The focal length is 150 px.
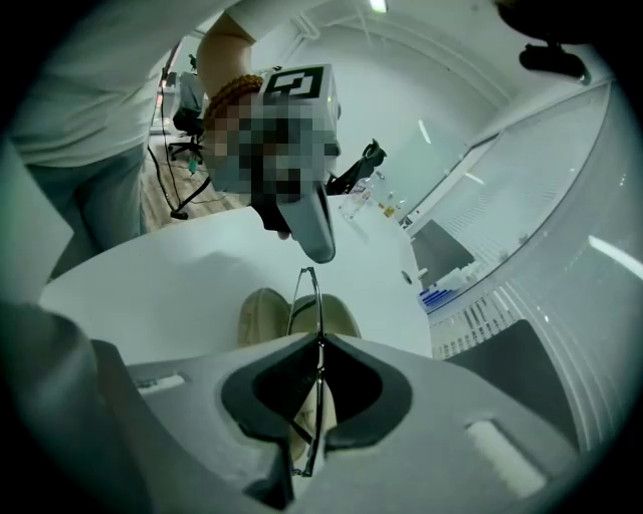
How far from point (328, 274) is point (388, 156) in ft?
8.046

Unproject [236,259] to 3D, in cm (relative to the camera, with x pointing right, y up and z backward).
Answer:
(-13.1, -0.4, -21.5)

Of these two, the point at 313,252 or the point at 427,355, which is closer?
the point at 313,252

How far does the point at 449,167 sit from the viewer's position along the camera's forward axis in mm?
1568

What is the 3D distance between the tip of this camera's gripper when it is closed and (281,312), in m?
0.069

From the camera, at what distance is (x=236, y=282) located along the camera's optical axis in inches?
7.59

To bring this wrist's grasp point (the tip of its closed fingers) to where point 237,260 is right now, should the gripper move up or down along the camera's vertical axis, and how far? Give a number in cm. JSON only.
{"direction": "up", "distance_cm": 4.7}

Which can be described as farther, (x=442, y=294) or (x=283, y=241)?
(x=442, y=294)

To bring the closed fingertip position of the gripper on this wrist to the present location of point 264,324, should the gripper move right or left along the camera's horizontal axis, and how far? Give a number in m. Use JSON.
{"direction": "left", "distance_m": 0.048}

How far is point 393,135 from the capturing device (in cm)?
178.3

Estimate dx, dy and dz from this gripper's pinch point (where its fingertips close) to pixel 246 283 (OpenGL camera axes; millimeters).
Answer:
(-100, 15, -94)

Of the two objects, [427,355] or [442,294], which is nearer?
[427,355]

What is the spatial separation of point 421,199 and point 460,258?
1932 millimetres

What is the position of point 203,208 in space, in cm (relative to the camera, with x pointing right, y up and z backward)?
(-109.3, 44.7, -115.5)

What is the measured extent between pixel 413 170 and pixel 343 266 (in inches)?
92.19

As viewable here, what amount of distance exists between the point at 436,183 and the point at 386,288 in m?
2.272

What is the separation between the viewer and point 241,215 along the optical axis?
0.913 feet

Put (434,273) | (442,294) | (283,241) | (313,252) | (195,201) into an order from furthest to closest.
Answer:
(195,201), (434,273), (442,294), (283,241), (313,252)

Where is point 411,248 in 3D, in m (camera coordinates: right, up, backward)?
(0.605, 0.057, -0.945)

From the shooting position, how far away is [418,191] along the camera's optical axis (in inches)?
75.49

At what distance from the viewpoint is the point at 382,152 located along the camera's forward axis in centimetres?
103.8

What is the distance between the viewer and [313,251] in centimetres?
13.6

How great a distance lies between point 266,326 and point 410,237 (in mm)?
1297

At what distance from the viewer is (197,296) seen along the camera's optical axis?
14.9 cm

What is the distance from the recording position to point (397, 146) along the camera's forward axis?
5.981 feet

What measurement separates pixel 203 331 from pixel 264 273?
4.72 inches

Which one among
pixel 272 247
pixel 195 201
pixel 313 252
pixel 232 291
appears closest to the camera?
pixel 313 252
